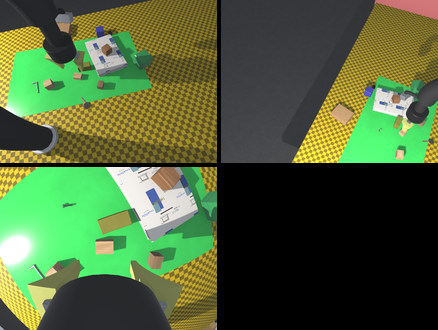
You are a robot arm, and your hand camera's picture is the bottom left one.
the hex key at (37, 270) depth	9.4 in
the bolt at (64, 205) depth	7.8 in
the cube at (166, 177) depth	5.5 in
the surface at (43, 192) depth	7.5 in
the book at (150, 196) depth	7.1 in
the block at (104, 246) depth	8.3 in
